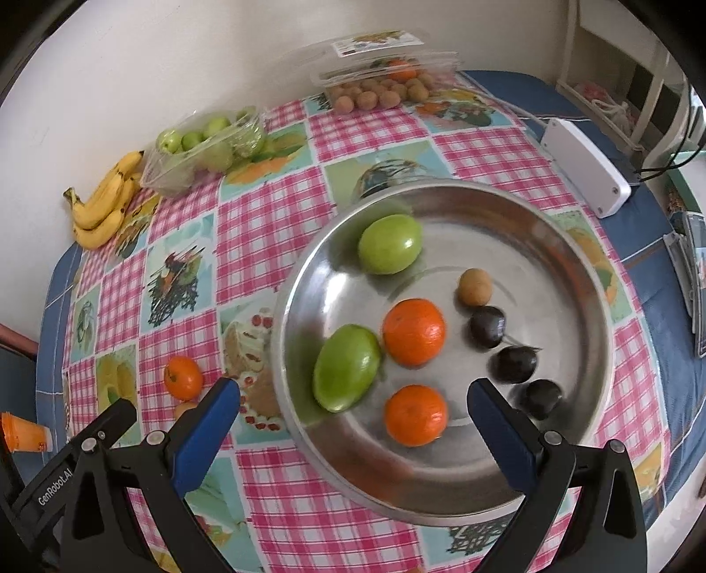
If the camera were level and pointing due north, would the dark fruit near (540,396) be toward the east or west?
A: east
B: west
A
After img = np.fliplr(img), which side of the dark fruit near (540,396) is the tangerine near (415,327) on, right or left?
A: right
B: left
A
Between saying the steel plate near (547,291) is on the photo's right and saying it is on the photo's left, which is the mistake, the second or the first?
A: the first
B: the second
B
